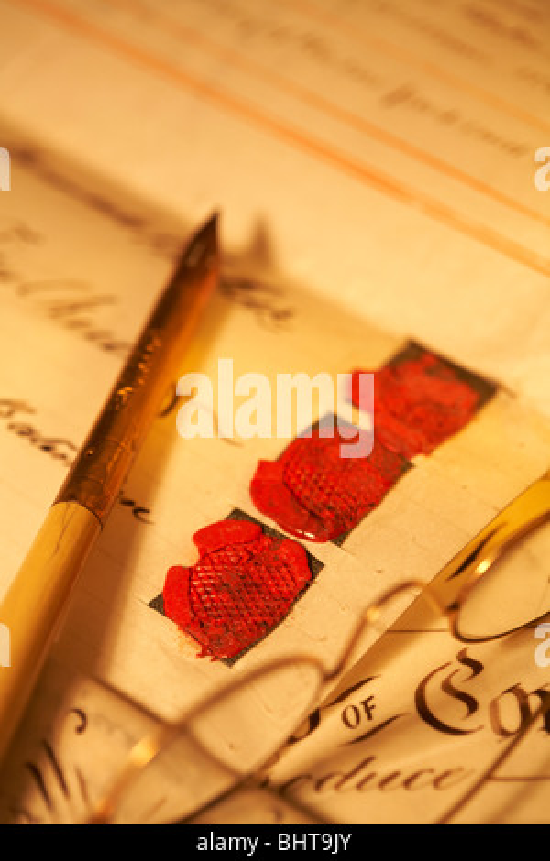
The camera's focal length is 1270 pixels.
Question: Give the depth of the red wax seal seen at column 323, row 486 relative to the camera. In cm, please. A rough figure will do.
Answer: about 16 centimeters

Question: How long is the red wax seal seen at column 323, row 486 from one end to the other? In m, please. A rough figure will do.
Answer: about 0.02 meters

